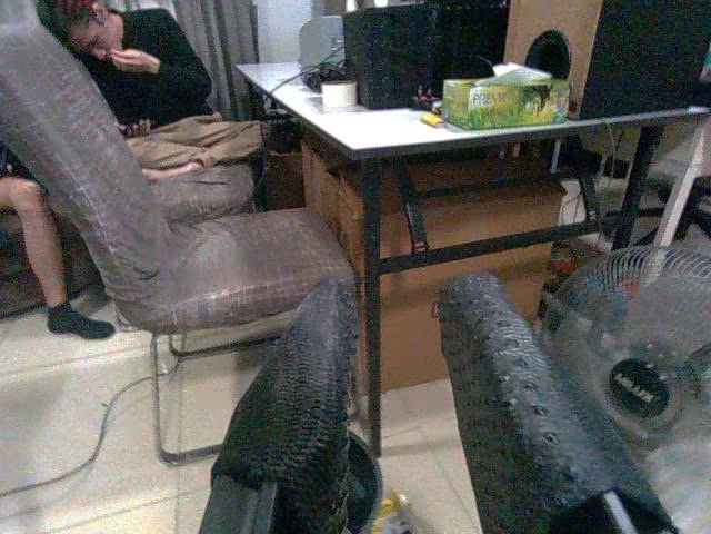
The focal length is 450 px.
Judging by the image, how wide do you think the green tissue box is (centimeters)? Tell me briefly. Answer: Approximately 8.4 cm.
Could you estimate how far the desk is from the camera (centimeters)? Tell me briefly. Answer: That's 75.8 cm.
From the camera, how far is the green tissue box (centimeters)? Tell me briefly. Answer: The green tissue box sits about 72.0 cm away.
